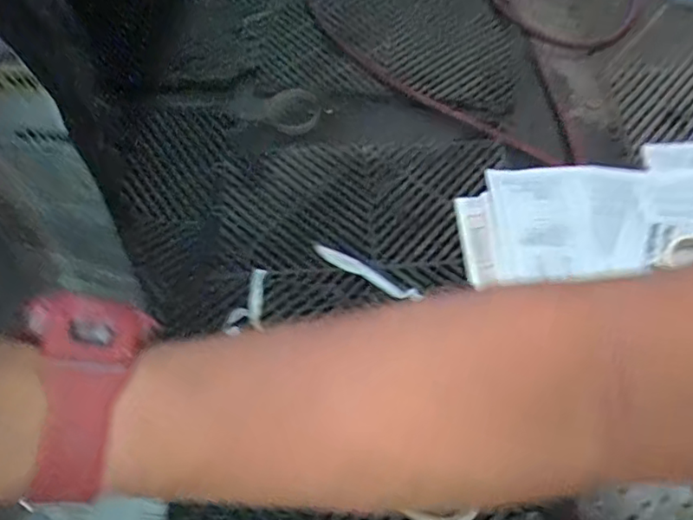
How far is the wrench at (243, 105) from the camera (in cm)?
90.3
